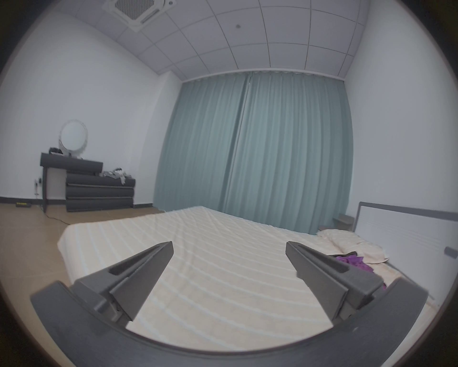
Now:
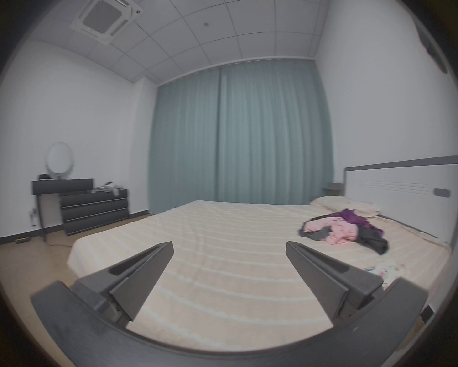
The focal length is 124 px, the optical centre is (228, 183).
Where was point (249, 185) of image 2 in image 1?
[256, 201]
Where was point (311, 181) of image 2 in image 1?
[322, 208]
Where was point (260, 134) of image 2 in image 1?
[278, 149]
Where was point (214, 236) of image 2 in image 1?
[203, 257]
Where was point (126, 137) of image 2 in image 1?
[143, 129]
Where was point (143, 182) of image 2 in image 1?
[151, 175]
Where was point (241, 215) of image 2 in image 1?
[239, 234]
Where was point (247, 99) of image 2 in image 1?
[270, 110]
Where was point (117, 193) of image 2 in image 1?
[123, 182]
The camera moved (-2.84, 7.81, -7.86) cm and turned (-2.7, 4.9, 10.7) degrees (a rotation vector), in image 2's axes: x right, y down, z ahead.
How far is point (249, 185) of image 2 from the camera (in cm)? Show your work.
Same point in image 1: (256, 201)
Lens distortion: small
Corrected for the turn = (256, 201) rotated by (2.7, -4.9, -10.7) degrees = (247, 190)
Shift in y = 190 - 185 = 5 px, too small to triangulate
Depth: about 180.6 cm
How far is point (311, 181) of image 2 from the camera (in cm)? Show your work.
Same point in image 1: (322, 208)
Lens distortion: too large to triangulate
Depth: about 163.1 cm
